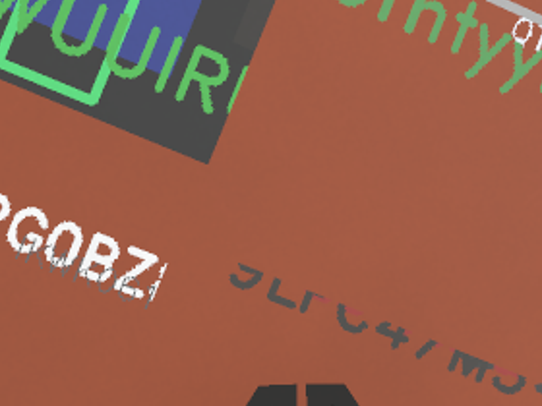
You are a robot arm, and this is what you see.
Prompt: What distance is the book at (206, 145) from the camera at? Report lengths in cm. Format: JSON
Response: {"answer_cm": 13.5}

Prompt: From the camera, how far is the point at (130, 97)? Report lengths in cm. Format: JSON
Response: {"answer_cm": 13.3}

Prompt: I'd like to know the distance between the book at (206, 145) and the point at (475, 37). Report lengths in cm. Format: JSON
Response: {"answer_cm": 3.8}

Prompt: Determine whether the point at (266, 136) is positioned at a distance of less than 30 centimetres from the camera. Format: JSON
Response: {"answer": true}

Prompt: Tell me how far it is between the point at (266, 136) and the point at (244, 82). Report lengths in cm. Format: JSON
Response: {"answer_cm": 0.7}

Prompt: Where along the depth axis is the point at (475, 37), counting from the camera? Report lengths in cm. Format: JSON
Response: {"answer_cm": 13.8}

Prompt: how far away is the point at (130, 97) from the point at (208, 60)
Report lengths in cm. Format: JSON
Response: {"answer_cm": 1.1}

